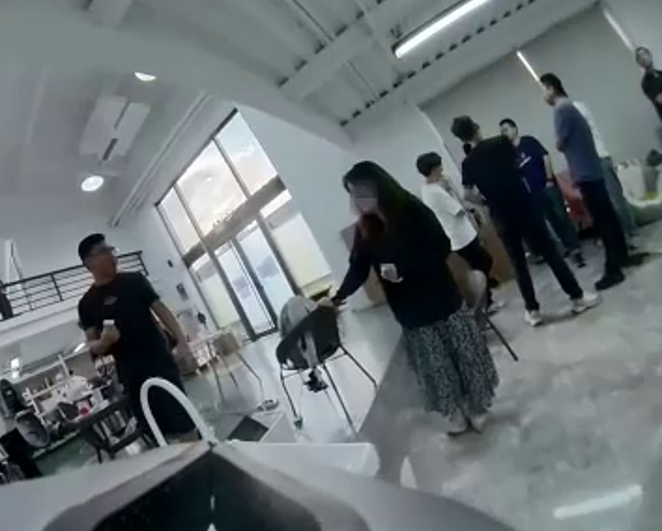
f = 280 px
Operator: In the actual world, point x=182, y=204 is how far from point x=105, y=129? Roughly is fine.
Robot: 2.5m
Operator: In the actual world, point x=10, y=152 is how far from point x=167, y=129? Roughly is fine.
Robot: 3.3m
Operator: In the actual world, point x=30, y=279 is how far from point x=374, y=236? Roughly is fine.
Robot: 7.0m
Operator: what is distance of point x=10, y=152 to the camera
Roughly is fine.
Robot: 3.1m
